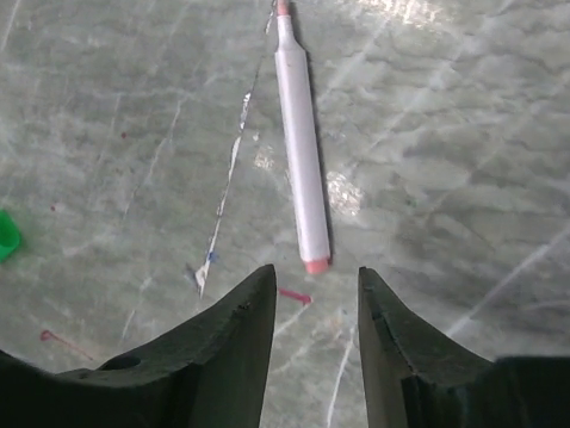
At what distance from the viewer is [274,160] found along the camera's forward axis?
207 millimetres

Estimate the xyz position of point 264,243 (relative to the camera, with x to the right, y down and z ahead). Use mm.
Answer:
(-9, 14, 219)

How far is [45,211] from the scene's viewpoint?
0.271 meters

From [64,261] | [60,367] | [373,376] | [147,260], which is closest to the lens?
[373,376]

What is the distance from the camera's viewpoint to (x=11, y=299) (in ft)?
0.987

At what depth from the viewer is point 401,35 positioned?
17.4 cm

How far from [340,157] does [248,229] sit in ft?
0.185

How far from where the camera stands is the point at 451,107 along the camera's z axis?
17.3cm

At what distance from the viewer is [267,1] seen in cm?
19.3

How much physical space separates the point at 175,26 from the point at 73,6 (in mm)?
57

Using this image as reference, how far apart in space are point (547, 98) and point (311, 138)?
0.298 feet

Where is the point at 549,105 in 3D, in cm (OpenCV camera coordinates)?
(9.4, -3.9, 15.9)

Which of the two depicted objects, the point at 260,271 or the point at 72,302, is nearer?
the point at 260,271

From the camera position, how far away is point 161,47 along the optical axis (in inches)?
8.56

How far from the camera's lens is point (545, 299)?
174mm

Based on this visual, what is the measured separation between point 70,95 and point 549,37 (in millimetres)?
218

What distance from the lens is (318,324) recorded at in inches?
8.57

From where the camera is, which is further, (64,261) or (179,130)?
(64,261)

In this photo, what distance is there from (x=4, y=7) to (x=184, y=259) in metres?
0.155

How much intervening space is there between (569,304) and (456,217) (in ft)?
0.181

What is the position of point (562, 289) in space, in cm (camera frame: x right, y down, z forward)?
(10.7, 2.9, 17.1)

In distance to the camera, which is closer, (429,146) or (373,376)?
(373,376)

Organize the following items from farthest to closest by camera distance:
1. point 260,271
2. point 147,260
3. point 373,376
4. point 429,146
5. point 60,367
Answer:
point 60,367, point 147,260, point 429,146, point 260,271, point 373,376
